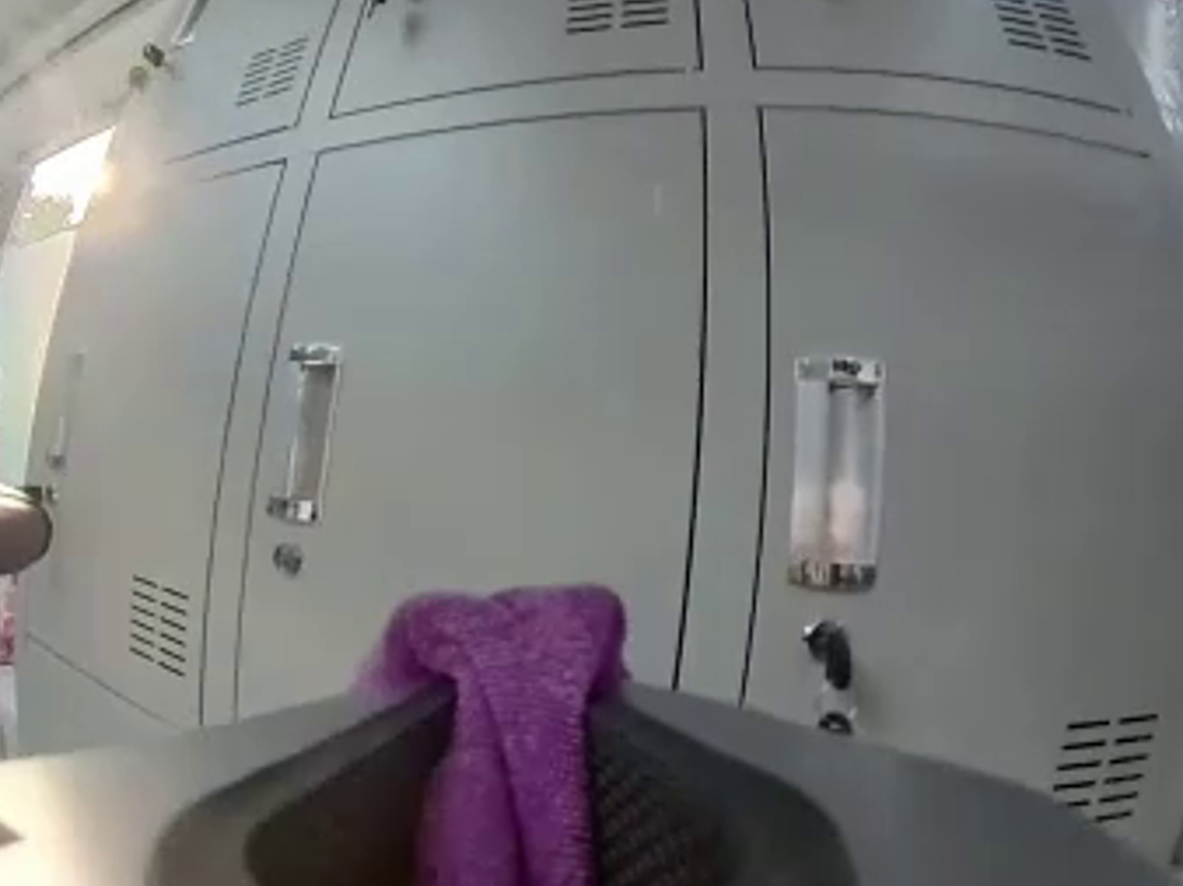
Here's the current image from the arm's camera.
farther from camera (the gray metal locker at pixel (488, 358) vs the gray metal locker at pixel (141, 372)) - the gray metal locker at pixel (141, 372)
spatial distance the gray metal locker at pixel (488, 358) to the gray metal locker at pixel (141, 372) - 29.0 centimeters
